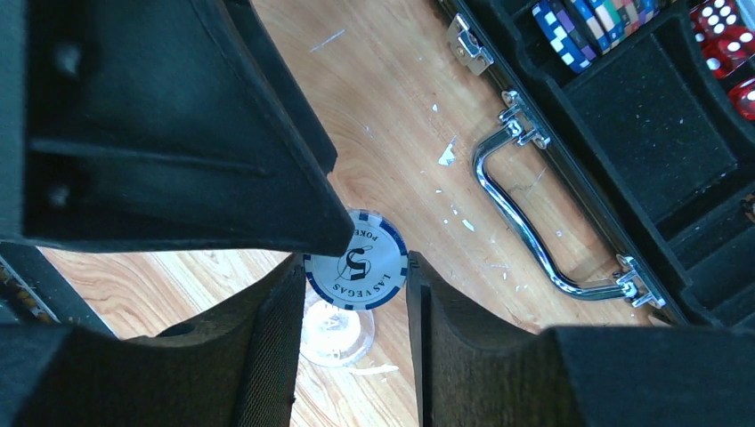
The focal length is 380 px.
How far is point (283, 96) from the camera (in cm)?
14.5
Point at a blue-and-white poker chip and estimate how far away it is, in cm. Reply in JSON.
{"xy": [357, 279], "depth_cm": 14.7}
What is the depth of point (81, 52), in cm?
7.6
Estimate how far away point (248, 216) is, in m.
0.105
